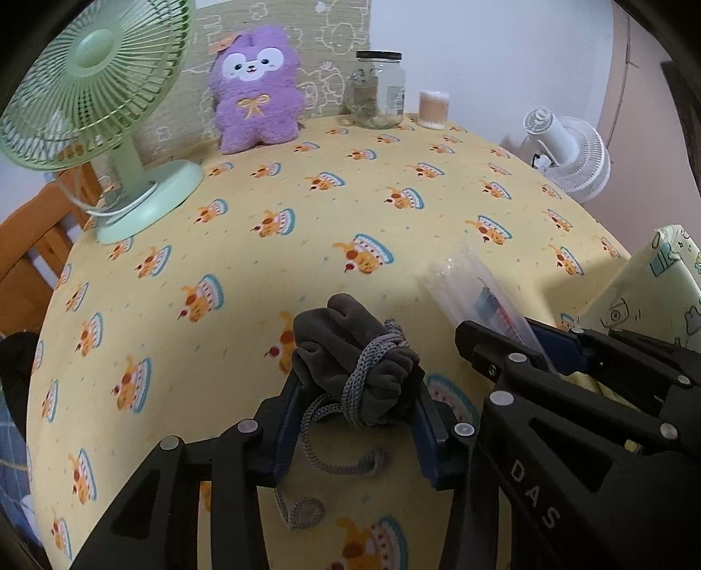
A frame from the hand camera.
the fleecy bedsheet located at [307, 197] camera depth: 230 mm.
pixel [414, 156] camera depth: 295 mm.
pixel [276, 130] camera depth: 312 mm.
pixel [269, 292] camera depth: 164 mm.
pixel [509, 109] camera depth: 508 mm.
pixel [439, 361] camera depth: 136 mm.
